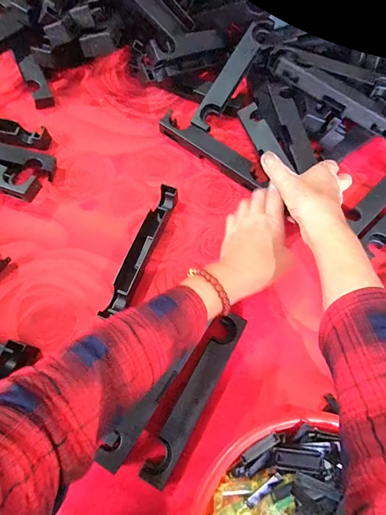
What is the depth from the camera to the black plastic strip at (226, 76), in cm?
50.4
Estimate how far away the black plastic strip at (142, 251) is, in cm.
42.8
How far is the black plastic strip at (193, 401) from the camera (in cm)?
36.7
